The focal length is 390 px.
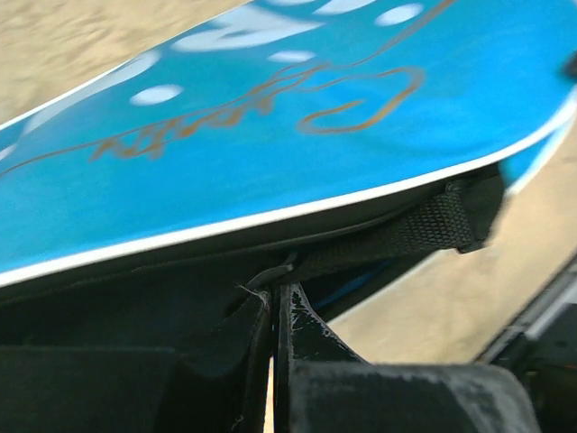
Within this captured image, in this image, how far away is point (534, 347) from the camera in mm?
343

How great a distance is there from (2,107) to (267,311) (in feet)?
0.81

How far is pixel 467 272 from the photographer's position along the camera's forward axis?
0.34 metres

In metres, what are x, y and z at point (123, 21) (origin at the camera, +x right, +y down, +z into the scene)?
(-0.118, -0.139, 0.279)

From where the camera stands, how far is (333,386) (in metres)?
0.03

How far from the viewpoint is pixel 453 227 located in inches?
4.98

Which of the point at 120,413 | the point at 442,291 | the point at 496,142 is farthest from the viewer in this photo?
the point at 442,291

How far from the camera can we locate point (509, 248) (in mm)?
359

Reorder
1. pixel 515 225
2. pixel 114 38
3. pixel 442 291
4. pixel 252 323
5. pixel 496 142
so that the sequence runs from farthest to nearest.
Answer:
1. pixel 515 225
2. pixel 442 291
3. pixel 114 38
4. pixel 496 142
5. pixel 252 323

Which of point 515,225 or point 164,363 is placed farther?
point 515,225

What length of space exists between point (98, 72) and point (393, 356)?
306 mm

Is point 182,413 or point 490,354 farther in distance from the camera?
point 490,354

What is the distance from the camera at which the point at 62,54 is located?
265 millimetres

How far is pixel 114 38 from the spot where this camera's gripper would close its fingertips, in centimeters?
23.2

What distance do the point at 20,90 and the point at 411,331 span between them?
1.096 feet

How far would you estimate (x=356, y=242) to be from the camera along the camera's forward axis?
13.4cm

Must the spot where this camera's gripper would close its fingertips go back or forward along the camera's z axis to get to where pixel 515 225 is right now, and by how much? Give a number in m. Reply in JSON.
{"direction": "forward", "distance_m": 0.216}

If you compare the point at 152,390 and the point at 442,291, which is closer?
the point at 152,390

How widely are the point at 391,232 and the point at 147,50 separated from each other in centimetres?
23.6

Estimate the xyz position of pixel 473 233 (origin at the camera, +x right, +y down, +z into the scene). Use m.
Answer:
(0.062, 0.006, 0.128)

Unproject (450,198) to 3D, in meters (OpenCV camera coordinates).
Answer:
(0.054, -0.006, 0.127)

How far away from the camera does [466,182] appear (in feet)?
0.42

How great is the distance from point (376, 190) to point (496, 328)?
0.30m

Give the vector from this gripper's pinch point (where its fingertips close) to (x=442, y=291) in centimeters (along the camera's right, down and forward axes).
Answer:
(13.6, 3.9, 18.3)

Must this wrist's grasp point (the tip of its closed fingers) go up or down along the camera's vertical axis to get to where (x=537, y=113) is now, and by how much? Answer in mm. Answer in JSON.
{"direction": "up", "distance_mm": 64}

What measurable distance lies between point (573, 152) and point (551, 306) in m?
0.17

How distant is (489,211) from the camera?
130mm
